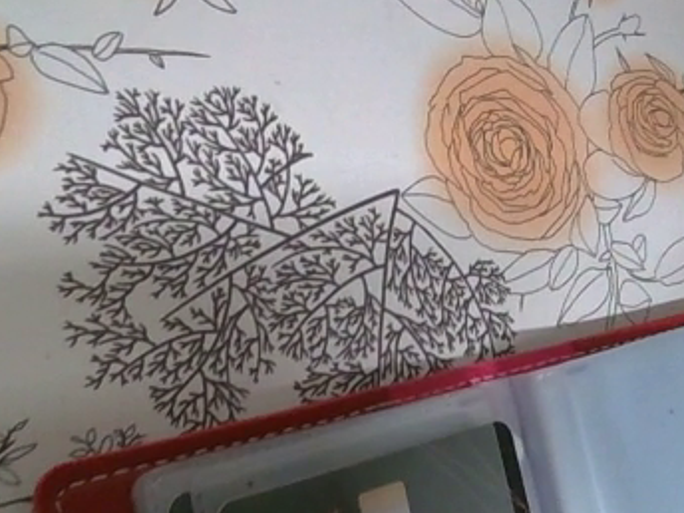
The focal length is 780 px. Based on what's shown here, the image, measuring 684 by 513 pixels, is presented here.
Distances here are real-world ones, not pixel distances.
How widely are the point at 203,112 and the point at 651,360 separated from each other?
3.82 inches

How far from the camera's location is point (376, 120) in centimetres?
14.6

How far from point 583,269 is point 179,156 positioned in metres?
0.08

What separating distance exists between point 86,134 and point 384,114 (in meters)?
0.05

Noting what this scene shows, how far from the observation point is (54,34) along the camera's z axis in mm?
123

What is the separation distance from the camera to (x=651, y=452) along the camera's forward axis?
147 millimetres

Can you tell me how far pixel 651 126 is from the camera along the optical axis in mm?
178

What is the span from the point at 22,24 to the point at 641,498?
0.14 meters

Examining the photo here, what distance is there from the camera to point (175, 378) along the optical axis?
118 millimetres

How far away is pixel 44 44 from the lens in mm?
122

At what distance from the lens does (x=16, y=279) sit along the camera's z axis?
0.11 metres

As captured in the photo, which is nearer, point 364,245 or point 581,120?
point 364,245

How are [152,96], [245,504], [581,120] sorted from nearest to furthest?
1. [245,504]
2. [152,96]
3. [581,120]

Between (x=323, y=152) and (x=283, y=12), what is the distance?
2.6 centimetres

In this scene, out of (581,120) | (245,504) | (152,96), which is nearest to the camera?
(245,504)

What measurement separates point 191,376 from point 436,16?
86 millimetres

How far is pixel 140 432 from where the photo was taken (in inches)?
4.48

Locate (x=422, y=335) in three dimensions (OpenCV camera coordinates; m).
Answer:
(0.014, 0.014, 0.140)

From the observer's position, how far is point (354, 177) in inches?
5.56

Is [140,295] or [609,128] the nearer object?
[140,295]

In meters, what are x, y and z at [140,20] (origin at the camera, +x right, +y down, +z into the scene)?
(-0.033, -0.038, 0.130)

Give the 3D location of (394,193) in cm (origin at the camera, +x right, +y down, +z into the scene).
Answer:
(1.0, -1.1, 14.4)

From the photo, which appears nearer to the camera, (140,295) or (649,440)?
(140,295)
